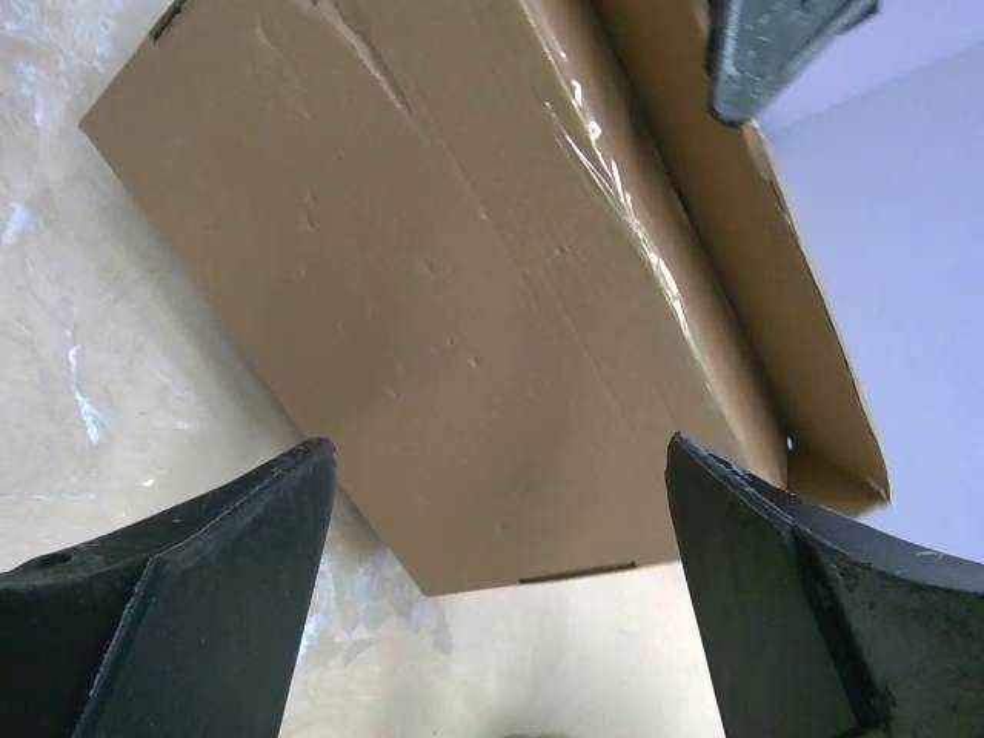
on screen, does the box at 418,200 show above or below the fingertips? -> Above.
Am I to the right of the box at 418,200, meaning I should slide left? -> Yes.
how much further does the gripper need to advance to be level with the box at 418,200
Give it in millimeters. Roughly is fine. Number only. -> 91
